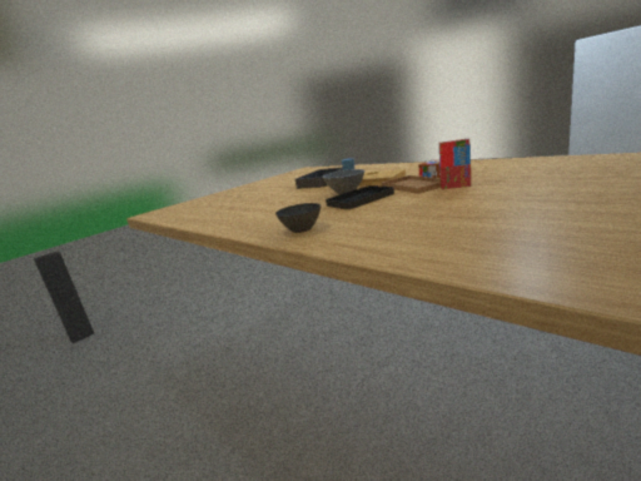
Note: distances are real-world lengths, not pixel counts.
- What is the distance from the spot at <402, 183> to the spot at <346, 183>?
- 0.141 meters.
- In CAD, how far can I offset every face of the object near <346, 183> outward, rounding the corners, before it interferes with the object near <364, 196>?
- 0.018 meters.
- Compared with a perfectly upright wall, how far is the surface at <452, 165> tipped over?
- 0 deg.
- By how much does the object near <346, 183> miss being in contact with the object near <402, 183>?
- 0.044 meters.
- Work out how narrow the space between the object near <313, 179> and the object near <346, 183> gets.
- 0.086 meters.
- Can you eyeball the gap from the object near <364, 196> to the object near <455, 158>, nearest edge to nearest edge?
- 0.097 meters.
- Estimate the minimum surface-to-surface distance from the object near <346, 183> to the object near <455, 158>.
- 0.175 meters.
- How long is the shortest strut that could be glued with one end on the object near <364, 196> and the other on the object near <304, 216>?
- 0.087 meters.
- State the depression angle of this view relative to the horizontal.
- 18 deg.
